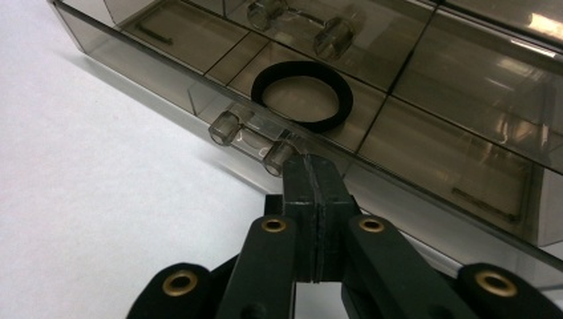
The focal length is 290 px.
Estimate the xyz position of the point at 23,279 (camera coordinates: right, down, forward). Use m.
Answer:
(-0.089, 0.042, 0.099)

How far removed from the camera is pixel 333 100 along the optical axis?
0.14 meters

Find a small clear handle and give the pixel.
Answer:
(252,136)

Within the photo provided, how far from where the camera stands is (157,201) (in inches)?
4.58

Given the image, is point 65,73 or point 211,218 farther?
point 65,73

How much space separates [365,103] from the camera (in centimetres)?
14.2

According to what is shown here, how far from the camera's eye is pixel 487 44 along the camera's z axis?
7.4 cm

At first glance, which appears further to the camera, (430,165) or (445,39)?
(430,165)

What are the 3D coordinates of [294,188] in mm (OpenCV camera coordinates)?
(4, 8, 78)

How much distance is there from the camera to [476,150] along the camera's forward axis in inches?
5.37

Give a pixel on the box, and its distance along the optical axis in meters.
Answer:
(425, 100), 0.095 meters

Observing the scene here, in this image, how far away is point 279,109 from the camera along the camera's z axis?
0.445 ft

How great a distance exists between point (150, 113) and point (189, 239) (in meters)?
0.07

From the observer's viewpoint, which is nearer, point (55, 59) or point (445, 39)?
point (445, 39)

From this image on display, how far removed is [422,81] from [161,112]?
11.3 cm

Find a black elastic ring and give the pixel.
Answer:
(302, 96)

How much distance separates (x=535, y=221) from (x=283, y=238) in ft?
0.40

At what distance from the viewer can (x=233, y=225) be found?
11.3 cm

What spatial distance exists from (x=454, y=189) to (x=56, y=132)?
7.06 inches

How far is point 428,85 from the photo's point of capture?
0.09m
